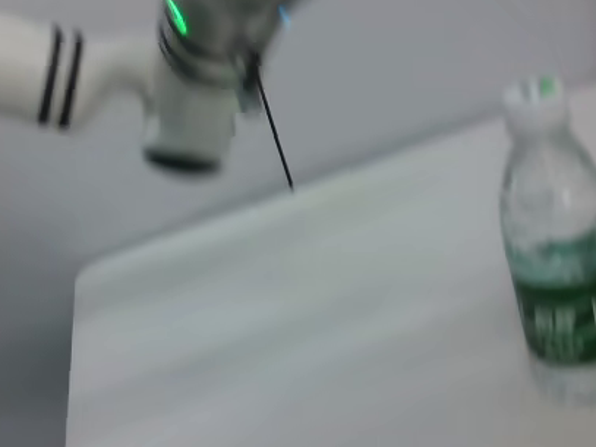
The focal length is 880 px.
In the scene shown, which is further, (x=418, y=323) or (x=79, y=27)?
(x=79, y=27)

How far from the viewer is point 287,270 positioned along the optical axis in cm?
75.7

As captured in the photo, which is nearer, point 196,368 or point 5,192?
point 196,368

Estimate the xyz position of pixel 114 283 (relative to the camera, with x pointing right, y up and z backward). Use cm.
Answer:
(-17.3, -5.7, -83.3)

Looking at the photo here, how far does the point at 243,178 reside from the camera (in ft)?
2.999

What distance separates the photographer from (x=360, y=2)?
0.867m

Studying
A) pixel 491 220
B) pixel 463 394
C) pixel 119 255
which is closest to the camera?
pixel 463 394

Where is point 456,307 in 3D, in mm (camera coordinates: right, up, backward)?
(112, -59, -636)

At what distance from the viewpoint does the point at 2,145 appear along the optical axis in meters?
0.827

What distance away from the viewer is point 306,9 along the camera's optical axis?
859mm

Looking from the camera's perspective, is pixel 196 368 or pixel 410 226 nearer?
pixel 196 368

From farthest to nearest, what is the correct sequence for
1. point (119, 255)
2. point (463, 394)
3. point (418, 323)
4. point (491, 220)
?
point (119, 255) → point (491, 220) → point (418, 323) → point (463, 394)

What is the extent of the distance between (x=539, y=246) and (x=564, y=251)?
0.012m

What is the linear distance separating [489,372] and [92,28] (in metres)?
0.481

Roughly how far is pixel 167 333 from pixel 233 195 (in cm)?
23.5

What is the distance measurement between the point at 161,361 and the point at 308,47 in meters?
0.360

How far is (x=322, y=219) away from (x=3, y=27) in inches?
15.39

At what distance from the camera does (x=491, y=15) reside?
89.9cm

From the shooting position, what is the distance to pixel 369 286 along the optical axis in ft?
2.281

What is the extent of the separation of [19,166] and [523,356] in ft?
1.670

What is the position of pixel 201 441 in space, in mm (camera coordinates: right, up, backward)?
(-62, -141, -575)

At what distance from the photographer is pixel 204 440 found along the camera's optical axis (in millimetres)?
575

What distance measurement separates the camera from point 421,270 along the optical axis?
2.280 feet
